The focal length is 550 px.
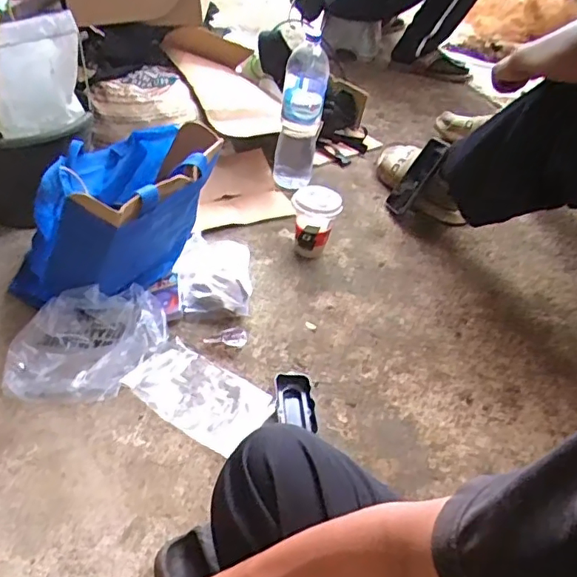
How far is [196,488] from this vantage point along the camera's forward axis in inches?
26.68

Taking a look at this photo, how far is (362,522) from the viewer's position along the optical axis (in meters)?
0.386

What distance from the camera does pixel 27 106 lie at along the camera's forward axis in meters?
0.917

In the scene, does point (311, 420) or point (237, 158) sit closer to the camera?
point (311, 420)

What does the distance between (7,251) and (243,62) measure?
0.828m

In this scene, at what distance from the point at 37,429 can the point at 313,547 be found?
0.472 metres

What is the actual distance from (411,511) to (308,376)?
45.5cm

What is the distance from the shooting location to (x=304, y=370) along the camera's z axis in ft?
2.738

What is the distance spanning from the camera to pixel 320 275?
1.004 meters

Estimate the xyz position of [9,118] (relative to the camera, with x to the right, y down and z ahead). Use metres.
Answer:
(-0.447, -0.273, 0.890)

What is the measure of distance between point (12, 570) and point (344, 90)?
130.9 centimetres

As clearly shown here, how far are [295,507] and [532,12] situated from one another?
229.7 cm

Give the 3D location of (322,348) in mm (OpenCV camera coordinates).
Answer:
(53, 95, 873)

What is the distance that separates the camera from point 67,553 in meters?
0.604

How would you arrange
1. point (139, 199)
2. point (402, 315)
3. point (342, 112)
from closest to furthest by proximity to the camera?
point (139, 199) < point (402, 315) < point (342, 112)

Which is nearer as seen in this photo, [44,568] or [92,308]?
[44,568]

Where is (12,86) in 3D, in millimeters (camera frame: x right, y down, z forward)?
(-446, -327, 896)

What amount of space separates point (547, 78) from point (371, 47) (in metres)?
1.250

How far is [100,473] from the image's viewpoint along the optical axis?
0.679m

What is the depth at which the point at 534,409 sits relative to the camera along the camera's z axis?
2.700 ft

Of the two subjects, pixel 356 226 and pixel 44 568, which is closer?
pixel 44 568

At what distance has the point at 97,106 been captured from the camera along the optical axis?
1.133 metres

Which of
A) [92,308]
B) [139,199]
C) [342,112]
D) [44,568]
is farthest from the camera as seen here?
[342,112]
